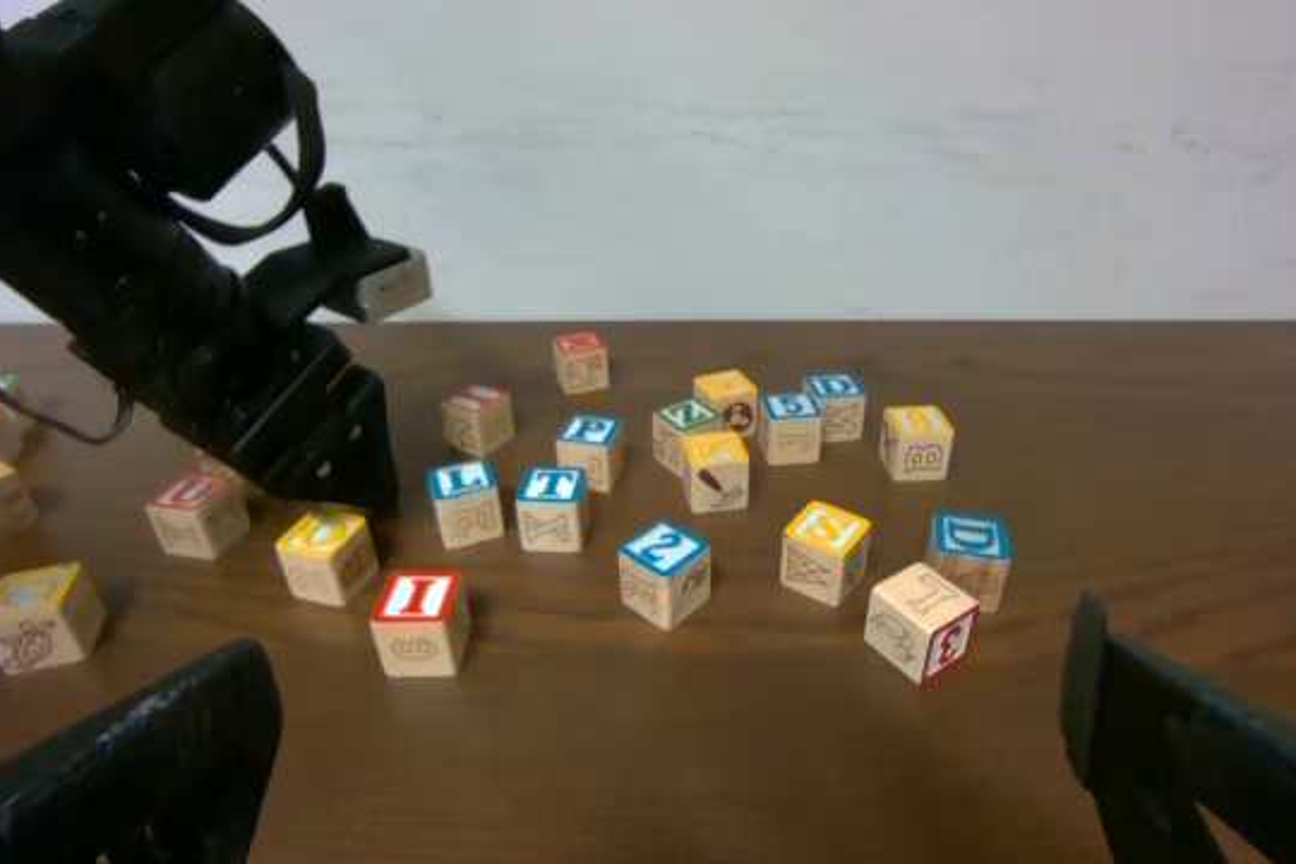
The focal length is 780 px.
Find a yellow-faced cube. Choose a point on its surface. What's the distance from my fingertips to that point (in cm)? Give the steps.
Where the fingertips would meet: at (662, 713), depth ≈ 9.5 cm
Yellow-faced cube: at (39, 620), depth ≈ 30.9 cm
Ahead = object depth - fingertip depth = 30.9 - 9.5 = 21.4 cm
Right of the fingertips ≈ -25.1 cm
Down from the fingertips ≈ 4.3 cm
Total distance = √(ahead² + right² + down²) = √(21.4² + (-25.1)² + 4.3²) = 33.3 cm
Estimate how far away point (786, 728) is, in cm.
29.3
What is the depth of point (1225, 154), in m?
0.552
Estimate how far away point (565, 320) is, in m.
0.633
